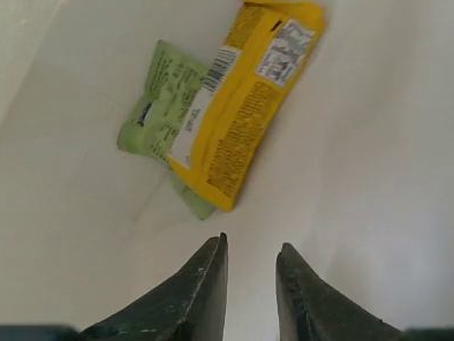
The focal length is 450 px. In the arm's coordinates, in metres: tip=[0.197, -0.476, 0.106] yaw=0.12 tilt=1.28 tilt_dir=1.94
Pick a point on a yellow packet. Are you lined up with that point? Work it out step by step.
Yellow packet: at (255, 72)
Going straight down, the gripper lands at: (371, 282)
Offset right in the image ≈ -0.059 m
Offset up in the image ≈ 0.132 m
Image right, in the arm's axes = (cos(yaw), sin(yaw)) = (cos(0.12), sin(0.12)) = (0.993, 0.120)
Image up, in the arm's axes = (-sin(yaw), cos(yaw)) = (-0.120, 0.993)
Move = offset right * image right + offset up * image up = -0.059 * (0.993, 0.120) + 0.132 * (-0.120, 0.993) = (-0.074, 0.124) m
Target = tip + move = (0.197, -0.476) + (-0.074, 0.124) = (0.123, -0.352) m
Distance to move = sqrt((-0.074)^2 + 0.124^2) = 0.144 m
Lined up (within 0.02 m)? 0.144 >= 0.02, so no
